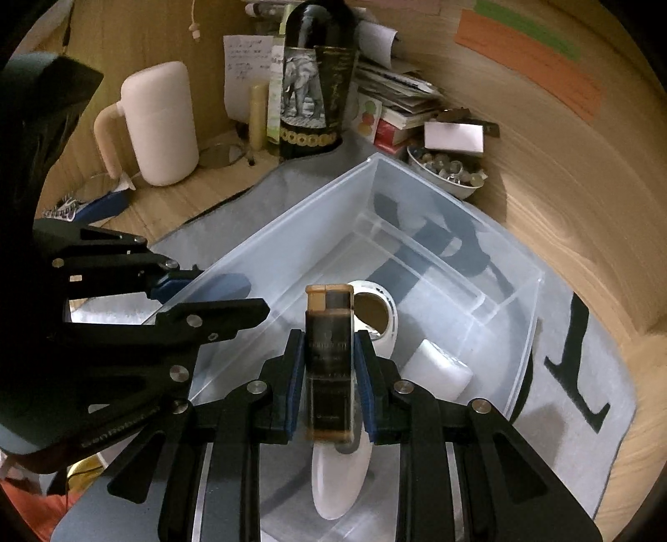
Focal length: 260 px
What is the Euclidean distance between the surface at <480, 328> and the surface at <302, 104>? 26.5 cm.
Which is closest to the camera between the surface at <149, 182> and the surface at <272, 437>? The surface at <272, 437>.
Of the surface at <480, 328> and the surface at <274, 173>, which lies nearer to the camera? The surface at <480, 328>.
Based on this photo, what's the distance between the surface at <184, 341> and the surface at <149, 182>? 28.2 cm.
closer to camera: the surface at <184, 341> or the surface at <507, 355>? The surface at <184, 341>.
